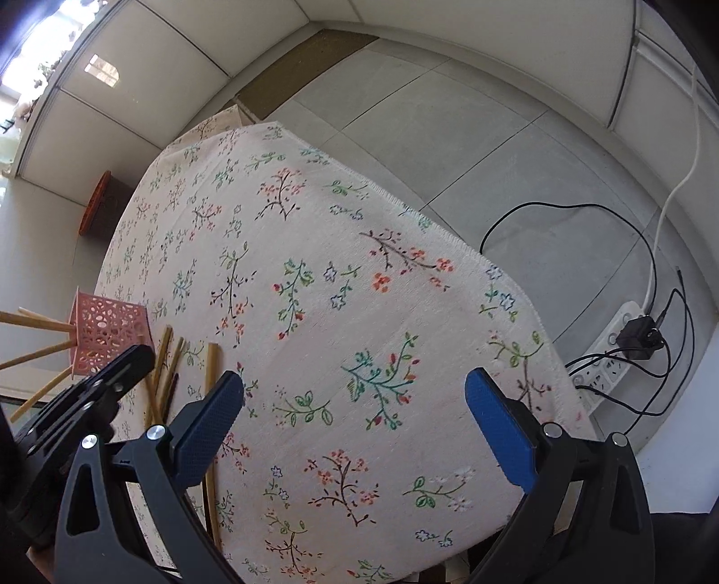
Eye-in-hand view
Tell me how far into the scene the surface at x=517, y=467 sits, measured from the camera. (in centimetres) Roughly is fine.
6
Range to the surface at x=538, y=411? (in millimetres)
108
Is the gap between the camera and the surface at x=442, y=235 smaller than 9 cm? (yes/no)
No.
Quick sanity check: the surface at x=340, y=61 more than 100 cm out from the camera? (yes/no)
No.
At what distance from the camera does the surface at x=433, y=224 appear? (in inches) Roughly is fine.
7
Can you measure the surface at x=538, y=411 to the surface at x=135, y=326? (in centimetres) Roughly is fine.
37
